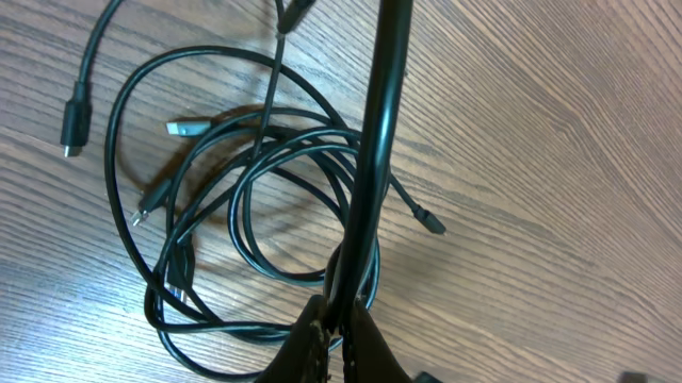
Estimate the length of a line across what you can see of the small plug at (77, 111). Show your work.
Physical span ≈ 4.0 cm
Opposite edges: (72, 155), (81, 82)
Span in pixels = √((81 − 72)² + (155 − 82)²) = 74 px
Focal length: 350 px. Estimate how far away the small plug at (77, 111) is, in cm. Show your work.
Depth = focal length × physical span ÷ span in pixels = 350 × 4.0 ÷ 74 = 18.9 cm
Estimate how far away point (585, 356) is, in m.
0.435
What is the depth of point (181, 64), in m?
0.200
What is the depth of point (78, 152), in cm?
19.3
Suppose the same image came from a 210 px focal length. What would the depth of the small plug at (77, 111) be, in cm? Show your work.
Depth = focal length × physical span ÷ span in pixels = 210 × 4.0 ÷ 74 = 11.4 cm
